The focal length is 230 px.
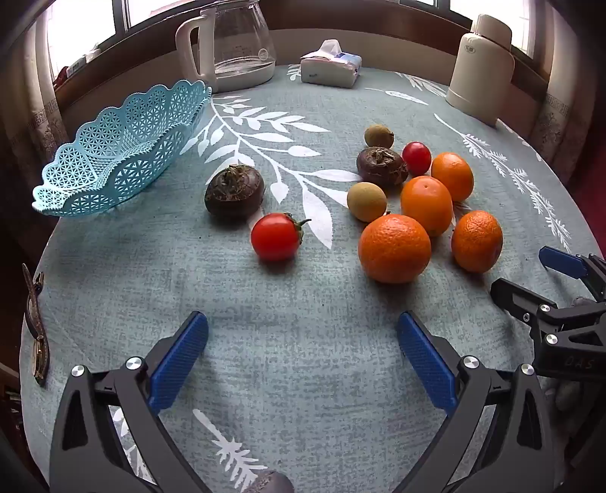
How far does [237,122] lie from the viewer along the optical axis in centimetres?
23.8

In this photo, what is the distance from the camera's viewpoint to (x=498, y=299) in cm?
10.8

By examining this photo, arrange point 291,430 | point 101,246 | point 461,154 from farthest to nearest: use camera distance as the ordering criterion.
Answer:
point 461,154 → point 101,246 → point 291,430

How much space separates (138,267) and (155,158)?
76 mm

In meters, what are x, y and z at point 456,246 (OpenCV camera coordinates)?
(0.097, -0.001, 0.123)

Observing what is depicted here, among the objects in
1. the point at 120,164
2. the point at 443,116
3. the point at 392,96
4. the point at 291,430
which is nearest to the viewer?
the point at 291,430

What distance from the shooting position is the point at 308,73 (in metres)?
0.321

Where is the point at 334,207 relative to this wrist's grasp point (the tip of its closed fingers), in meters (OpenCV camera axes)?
(0.024, -0.064, 0.030)

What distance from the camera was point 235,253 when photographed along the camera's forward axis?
5.37 inches

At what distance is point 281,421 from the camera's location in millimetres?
84

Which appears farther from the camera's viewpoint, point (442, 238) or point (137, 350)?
point (442, 238)

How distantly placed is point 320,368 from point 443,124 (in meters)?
0.336

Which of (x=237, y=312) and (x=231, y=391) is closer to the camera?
(x=231, y=391)

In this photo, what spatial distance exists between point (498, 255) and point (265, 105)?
0.989 feet

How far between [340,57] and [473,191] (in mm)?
323

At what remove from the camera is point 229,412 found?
8.5cm

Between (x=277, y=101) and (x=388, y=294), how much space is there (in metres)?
0.281

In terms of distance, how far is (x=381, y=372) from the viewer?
9.5 cm

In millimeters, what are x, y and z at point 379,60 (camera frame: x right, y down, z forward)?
(215, -515, 457)

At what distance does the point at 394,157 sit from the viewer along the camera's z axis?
0.525ft

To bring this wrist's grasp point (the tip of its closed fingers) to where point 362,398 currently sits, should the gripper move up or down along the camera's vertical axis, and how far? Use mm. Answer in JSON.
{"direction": "down", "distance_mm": 34}

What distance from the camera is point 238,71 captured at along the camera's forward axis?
314 mm

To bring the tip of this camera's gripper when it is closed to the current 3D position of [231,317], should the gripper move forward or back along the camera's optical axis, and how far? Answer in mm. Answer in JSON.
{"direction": "back", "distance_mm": 18}

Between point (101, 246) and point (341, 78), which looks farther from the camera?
point (341, 78)

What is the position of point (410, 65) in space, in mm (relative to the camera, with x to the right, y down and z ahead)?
(311, -521, 454)

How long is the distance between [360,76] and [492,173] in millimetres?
343

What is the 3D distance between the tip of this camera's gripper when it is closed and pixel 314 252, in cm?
3.4
